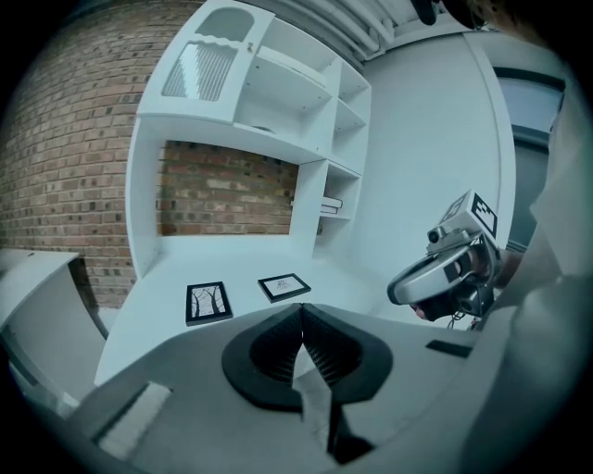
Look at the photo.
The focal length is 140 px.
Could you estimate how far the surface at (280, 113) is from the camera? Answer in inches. I'd say 24.2 in.
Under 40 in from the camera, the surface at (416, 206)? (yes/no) Yes.
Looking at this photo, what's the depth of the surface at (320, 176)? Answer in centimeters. Looks like 62.9 cm.
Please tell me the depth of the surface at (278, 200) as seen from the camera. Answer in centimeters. Somewhere near 84.3 cm.
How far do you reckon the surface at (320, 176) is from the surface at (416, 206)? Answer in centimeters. Roughly 52.0 cm in a straight line.
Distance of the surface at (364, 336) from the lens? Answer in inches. Maybe 2.1 in.
